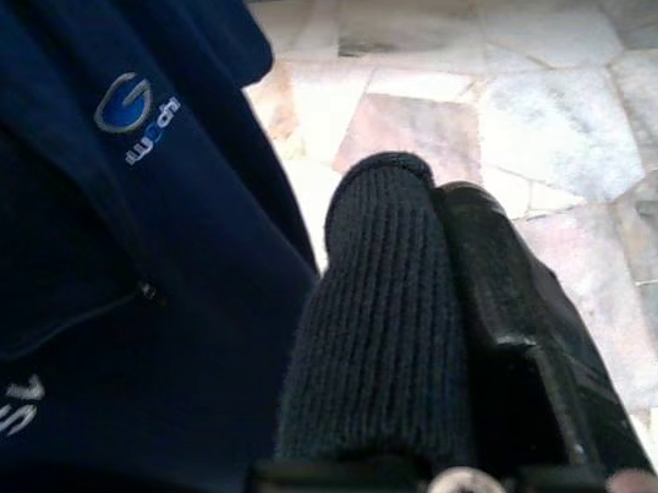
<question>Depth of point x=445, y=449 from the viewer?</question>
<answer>About 0.070 metres</answer>
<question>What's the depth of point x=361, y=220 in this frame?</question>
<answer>About 0.071 metres</answer>
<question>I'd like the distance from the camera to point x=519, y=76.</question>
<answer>About 0.967 metres</answer>
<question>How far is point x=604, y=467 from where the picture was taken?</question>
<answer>About 0.067 metres</answer>
